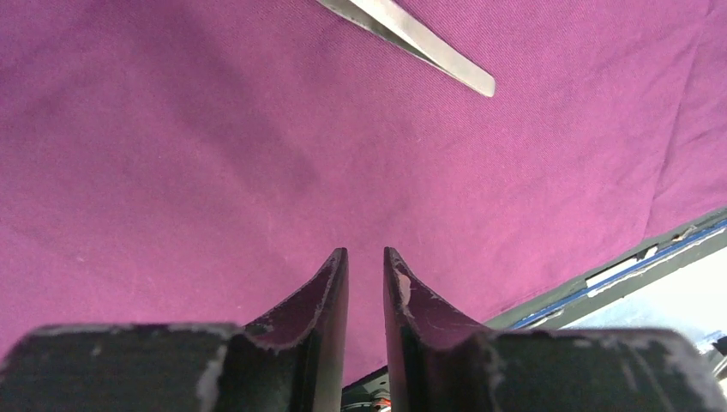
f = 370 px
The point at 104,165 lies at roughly 138mm from the camera.
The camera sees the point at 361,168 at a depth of 174mm.
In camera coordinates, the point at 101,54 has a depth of 115mm.
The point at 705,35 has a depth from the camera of 179mm.
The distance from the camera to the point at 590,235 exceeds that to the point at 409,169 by 93mm.
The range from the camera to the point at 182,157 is 145mm.
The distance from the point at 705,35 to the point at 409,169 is 158mm.
